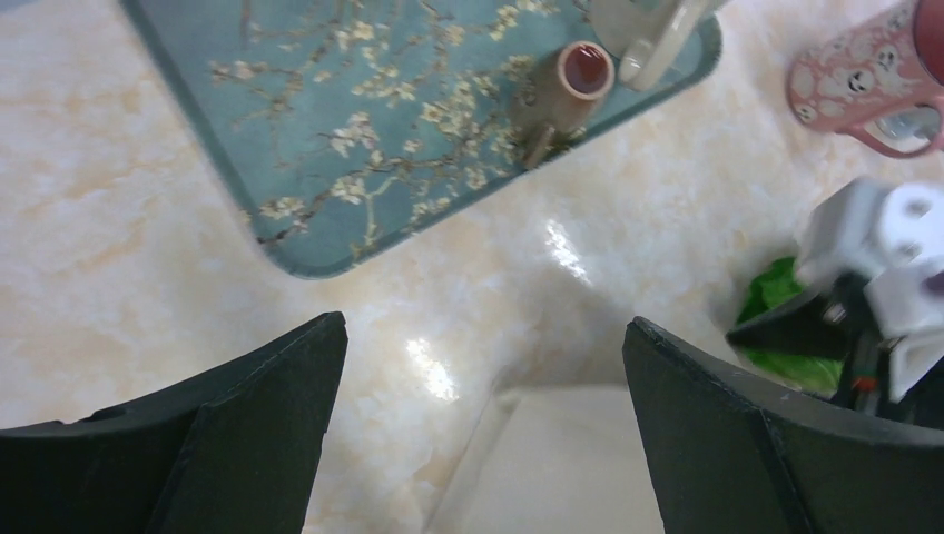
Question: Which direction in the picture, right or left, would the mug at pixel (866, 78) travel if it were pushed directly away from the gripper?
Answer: right

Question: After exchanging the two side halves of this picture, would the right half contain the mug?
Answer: no

